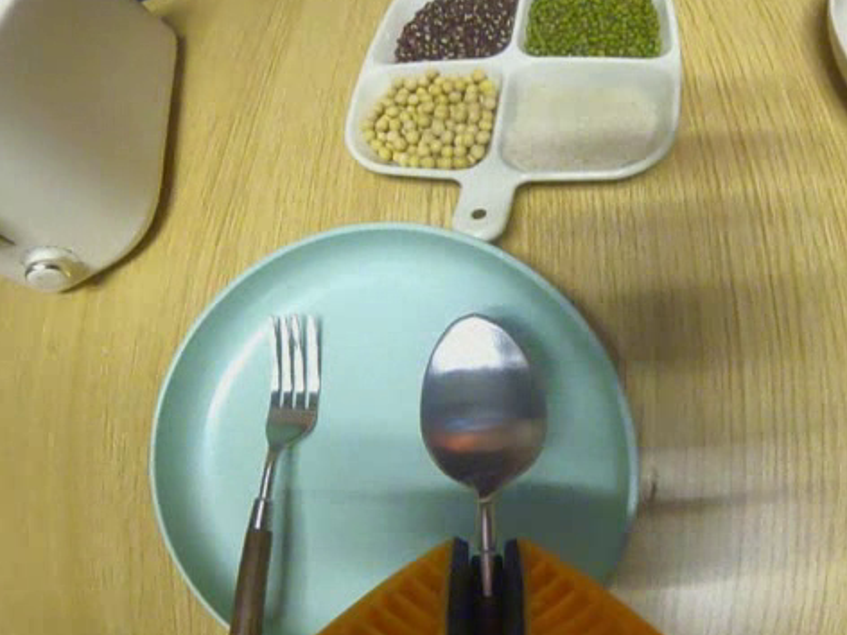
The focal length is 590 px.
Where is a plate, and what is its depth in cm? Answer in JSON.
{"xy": [390, 282], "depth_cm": 26.0}
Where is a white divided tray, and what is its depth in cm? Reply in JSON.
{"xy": [589, 106], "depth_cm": 26.3}
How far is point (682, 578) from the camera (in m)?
0.20
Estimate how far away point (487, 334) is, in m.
0.20
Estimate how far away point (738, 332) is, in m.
0.23
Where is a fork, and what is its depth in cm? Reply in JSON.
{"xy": [295, 390], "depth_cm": 25.8}
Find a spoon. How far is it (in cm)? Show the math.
Position in the image: (478, 399)
Edges: (441, 469), (544, 428)
Size in the image = sqrt((544 - 441)^2 + (469 - 428)^2) = 111 px
Physical size: about 3.6 cm
Distance from the camera = focal length * physical size / size in the image = 590 * 3.6 / 111 = 19.1 cm
